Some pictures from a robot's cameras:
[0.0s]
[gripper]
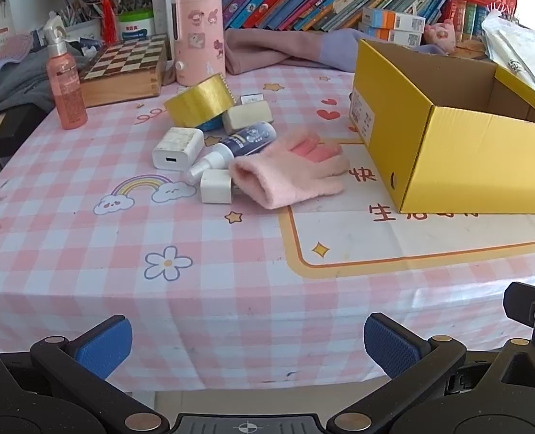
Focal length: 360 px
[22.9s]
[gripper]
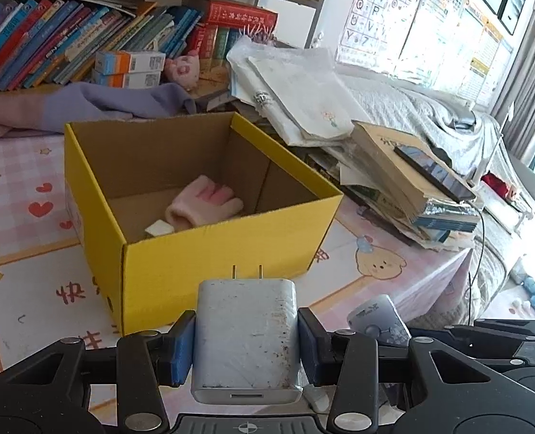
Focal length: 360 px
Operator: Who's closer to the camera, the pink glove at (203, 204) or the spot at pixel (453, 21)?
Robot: the pink glove at (203, 204)
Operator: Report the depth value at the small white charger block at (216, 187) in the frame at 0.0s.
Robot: 328 millimeters
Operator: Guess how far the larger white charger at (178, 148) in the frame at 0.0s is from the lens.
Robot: 366 millimeters
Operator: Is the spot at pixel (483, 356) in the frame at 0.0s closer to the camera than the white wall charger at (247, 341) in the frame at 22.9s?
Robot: yes
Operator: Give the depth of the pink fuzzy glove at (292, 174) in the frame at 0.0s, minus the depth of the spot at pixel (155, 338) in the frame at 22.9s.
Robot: 251 millimeters
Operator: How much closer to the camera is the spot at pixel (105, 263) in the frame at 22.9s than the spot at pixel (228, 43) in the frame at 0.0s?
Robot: 357 millimeters
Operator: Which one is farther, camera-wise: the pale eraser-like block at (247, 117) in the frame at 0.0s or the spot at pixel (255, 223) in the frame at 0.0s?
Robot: the pale eraser-like block at (247, 117) in the frame at 0.0s
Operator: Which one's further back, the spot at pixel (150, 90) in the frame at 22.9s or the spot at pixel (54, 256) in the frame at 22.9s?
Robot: the spot at pixel (150, 90) in the frame at 22.9s
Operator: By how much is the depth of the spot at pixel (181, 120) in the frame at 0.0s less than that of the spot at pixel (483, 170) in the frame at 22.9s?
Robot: 1532 millimeters
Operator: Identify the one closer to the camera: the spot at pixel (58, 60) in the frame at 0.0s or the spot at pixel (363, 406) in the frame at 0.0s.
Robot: the spot at pixel (363, 406) in the frame at 0.0s
